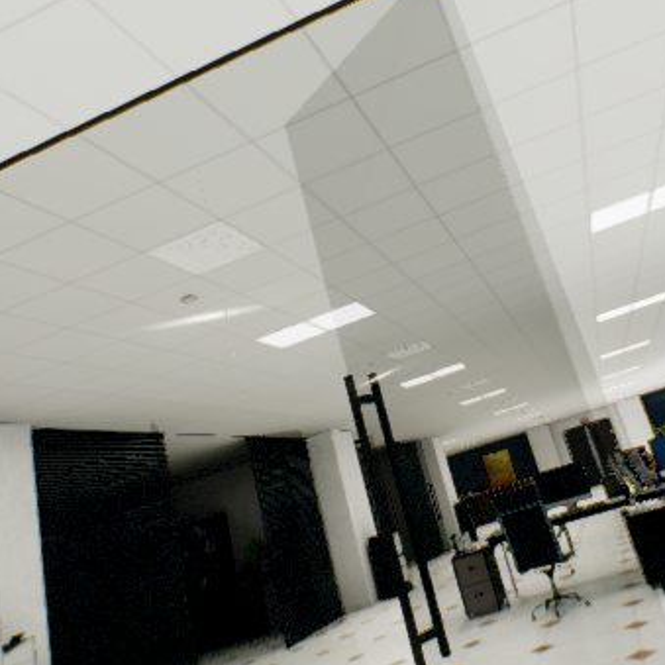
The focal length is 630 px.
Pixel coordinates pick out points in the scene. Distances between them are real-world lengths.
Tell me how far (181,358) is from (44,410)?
146 cm

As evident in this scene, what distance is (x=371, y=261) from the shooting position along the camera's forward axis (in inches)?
179

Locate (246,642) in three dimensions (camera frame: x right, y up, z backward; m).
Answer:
(-1.37, -5.23, -11.41)

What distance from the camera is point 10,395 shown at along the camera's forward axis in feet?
18.1

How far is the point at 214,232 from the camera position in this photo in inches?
143

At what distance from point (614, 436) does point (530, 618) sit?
72.6 feet

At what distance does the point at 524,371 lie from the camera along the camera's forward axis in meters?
11.2

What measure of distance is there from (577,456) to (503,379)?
17201 millimetres

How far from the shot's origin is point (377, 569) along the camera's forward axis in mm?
11159

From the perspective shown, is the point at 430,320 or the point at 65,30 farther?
the point at 430,320

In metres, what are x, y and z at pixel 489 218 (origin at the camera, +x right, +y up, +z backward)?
(1.12, 0.81, -4.28)

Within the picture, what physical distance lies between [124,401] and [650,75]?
5398 mm

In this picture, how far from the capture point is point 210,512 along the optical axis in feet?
42.2

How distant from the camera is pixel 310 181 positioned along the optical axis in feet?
10.9

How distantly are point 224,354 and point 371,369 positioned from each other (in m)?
2.54

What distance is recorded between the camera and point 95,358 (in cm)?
513

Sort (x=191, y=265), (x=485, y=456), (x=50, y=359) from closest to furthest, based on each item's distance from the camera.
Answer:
(x=191, y=265)
(x=50, y=359)
(x=485, y=456)

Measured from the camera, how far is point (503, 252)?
498 centimetres

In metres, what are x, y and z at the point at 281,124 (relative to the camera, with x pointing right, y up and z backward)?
(-0.21, 0.93, -2.80)

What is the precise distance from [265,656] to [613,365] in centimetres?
936

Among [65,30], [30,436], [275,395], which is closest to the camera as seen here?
[65,30]

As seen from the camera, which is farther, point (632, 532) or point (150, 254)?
point (632, 532)

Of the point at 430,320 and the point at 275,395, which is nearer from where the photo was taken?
the point at 430,320
